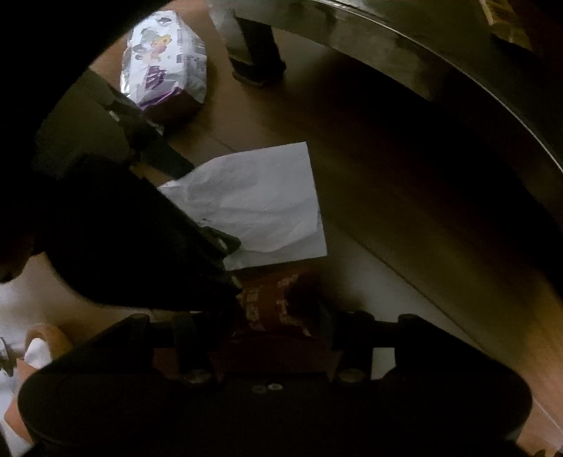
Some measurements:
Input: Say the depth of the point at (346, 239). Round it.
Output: Roughly 18 cm.
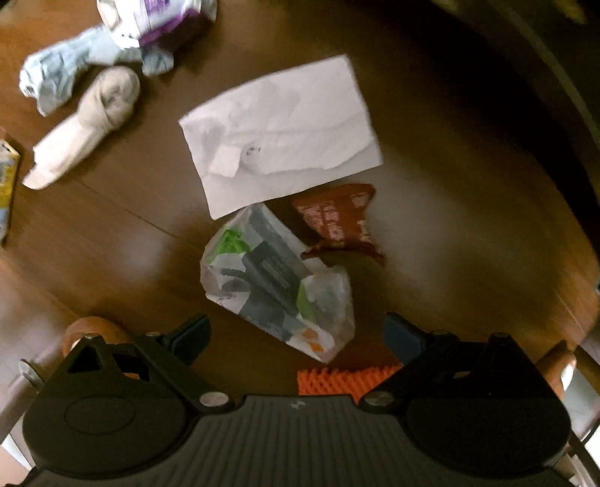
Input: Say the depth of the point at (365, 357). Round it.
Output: Roughly 24 cm.
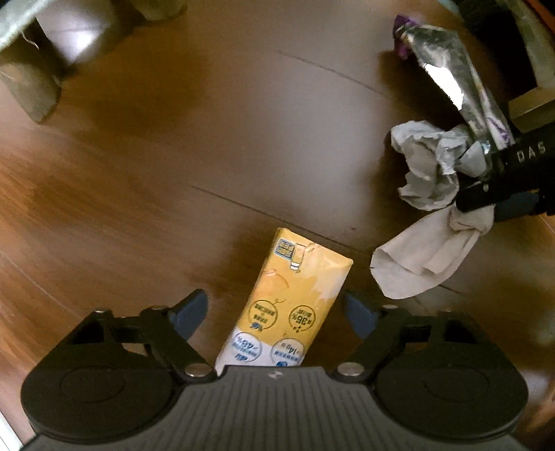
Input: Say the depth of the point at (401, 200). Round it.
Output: Roughly 19 cm.
